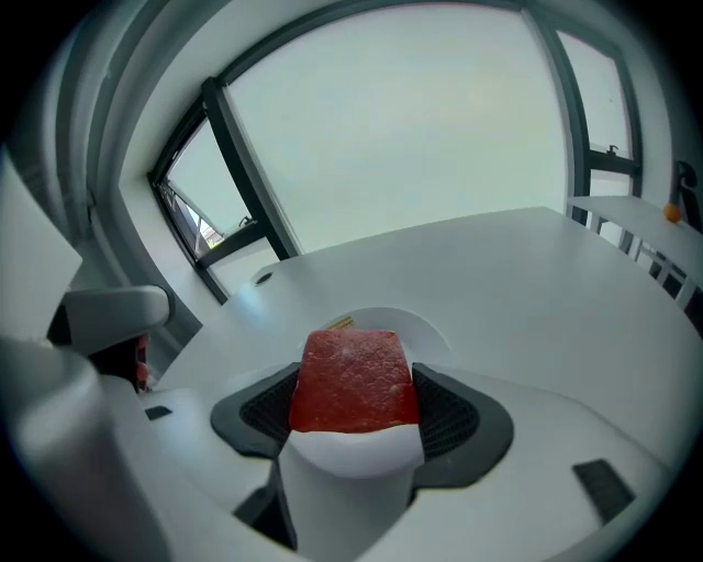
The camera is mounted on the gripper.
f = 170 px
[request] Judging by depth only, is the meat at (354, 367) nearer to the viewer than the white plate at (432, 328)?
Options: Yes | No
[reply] Yes
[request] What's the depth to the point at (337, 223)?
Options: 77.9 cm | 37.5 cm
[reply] 77.9 cm
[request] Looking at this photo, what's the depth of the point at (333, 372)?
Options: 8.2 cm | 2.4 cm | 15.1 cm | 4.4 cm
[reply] 8.2 cm
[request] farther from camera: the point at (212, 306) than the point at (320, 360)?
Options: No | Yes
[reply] Yes
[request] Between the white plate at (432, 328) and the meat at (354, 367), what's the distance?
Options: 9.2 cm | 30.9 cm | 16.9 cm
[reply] 9.2 cm
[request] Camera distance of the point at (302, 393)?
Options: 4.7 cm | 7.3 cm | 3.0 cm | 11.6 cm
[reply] 7.3 cm
